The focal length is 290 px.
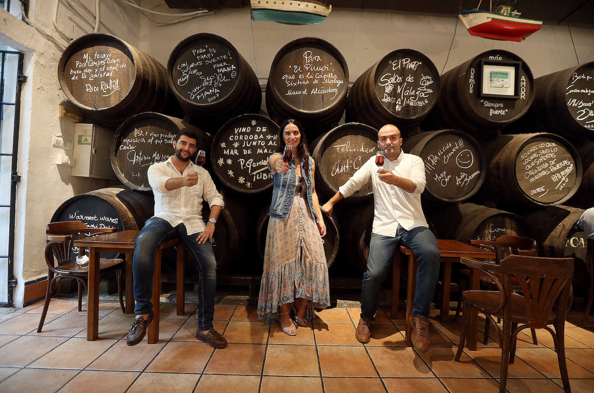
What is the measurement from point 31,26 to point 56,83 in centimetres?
48

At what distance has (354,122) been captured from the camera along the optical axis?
2.83 meters

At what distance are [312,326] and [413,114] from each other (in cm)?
213

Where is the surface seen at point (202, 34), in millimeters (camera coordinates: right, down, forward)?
(-900, -1549, 2730)

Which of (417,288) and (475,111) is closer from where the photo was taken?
(417,288)

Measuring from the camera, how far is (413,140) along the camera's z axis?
2.78 m

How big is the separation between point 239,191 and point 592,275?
3.19 m

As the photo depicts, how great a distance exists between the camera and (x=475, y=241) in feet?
7.90

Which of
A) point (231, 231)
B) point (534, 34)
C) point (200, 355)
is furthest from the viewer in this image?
point (534, 34)

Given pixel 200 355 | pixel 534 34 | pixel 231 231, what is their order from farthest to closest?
pixel 534 34
pixel 231 231
pixel 200 355

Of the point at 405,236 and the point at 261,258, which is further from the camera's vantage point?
the point at 261,258

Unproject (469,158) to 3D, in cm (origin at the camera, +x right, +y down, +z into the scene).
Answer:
(163, -36, 270)

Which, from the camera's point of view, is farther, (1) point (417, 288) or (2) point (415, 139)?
(2) point (415, 139)

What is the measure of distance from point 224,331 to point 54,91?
9.15ft

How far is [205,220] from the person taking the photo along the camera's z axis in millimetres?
2508

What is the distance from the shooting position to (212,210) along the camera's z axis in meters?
2.29

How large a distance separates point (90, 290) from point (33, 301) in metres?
1.13

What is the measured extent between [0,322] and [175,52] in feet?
8.80

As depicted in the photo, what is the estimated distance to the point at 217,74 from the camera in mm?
2729

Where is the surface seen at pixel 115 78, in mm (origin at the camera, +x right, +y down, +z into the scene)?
(-1738, -1129, 2734)

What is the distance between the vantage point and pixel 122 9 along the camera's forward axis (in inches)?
140

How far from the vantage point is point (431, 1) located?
3641mm

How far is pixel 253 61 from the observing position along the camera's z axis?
386cm
